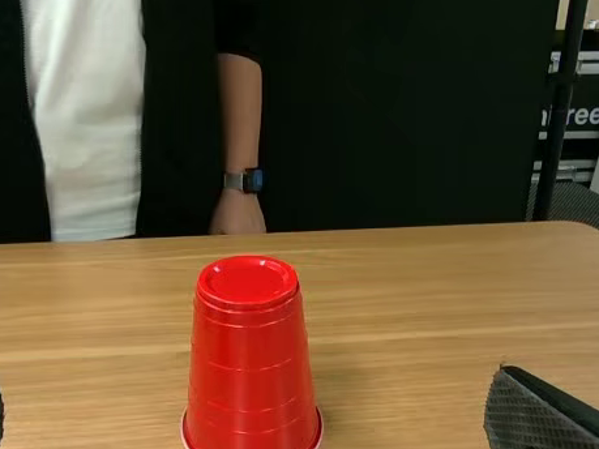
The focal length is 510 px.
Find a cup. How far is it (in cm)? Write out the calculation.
Pixel: (251, 419)
Opposite edges: (191, 368), (309, 368)
Size in the image = 309 - 191 = 118 px
Actual size ≈ 7.4 cm
Depth = focal length × actual size / size in the image = 510 × 7.4 / 118 = 32.0 cm
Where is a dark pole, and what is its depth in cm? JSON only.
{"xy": [550, 161], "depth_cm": 115.0}
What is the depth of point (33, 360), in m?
0.423
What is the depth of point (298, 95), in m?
0.846
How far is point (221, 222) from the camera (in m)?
0.729
